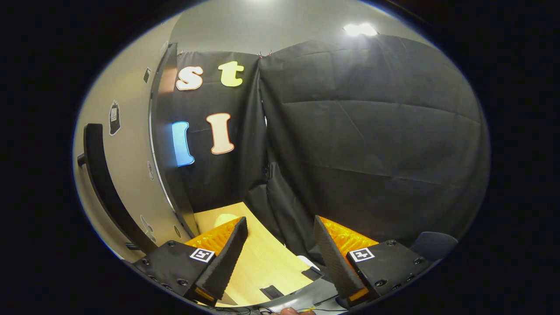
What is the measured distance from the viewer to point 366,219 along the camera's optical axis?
52.5cm

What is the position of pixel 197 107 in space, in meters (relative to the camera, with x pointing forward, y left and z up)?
(0.682, 0.514, 0.369)

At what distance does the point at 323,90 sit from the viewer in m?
0.557

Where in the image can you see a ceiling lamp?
[359,29]

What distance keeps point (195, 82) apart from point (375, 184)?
3.818 ft

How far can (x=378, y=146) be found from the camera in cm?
45.4

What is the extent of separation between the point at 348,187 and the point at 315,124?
0.369 m

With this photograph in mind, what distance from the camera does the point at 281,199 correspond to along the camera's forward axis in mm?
873

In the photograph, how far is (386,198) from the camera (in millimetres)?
456

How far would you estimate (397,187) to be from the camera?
41.8 centimetres

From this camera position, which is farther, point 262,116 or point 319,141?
point 262,116

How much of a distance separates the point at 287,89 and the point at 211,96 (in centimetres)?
48.0

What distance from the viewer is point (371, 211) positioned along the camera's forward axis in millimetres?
510

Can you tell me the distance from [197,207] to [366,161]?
102.3cm

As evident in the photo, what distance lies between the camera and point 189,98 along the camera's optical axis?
0.634 meters

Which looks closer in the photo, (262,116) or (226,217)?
(226,217)

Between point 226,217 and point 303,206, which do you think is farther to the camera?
point 303,206

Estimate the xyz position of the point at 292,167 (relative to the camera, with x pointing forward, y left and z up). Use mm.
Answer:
(784, -65, -43)
